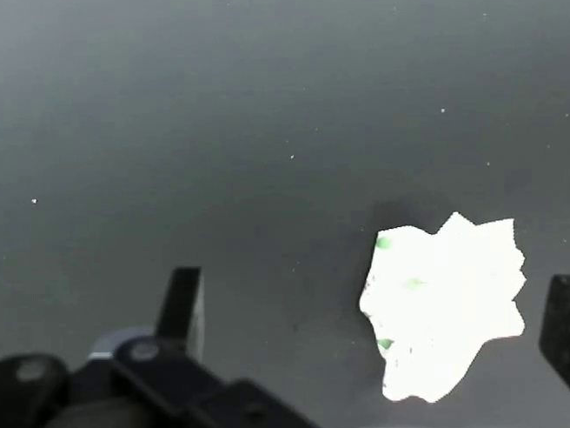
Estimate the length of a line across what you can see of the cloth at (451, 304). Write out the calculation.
Physical size ≈ 13.6 cm
Opposite edges: (372, 325), (522, 287)
Size in the image = √((522 - 372)² + (325 - 287)²) = 155 px
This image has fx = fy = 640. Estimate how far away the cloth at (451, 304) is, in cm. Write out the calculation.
Distance = focal length × physical size / size in the image = 640 × 13.6 / 155 = 56.2 cm
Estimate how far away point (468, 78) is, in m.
0.486
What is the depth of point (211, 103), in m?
0.474
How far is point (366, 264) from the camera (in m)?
0.532
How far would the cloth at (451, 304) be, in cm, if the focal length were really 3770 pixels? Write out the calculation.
Distance = focal length × physical size / size in the image = 3770 × 13.6 / 155 = 330.8 cm
